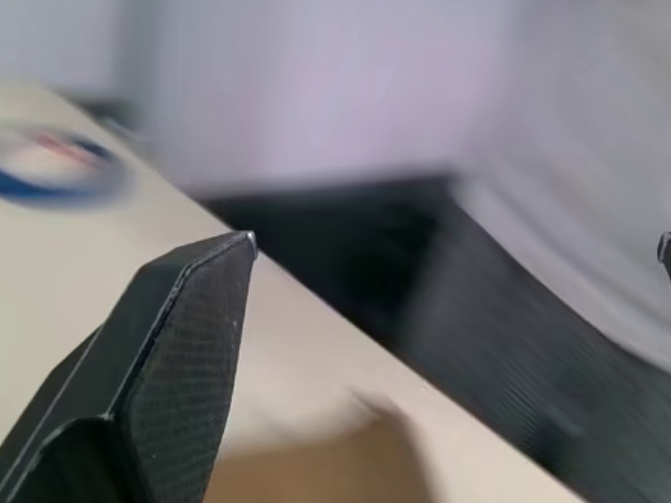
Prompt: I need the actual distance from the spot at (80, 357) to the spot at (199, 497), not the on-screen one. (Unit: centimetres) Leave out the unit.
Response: 2.5

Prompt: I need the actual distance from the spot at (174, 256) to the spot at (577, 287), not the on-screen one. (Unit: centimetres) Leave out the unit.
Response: 47.7

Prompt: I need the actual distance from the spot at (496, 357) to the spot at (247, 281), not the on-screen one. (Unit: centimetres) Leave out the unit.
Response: 52.5

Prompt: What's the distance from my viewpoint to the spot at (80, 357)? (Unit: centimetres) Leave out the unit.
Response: 7.0

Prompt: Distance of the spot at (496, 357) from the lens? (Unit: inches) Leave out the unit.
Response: 23.2

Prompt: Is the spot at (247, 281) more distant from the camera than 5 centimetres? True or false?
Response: True.

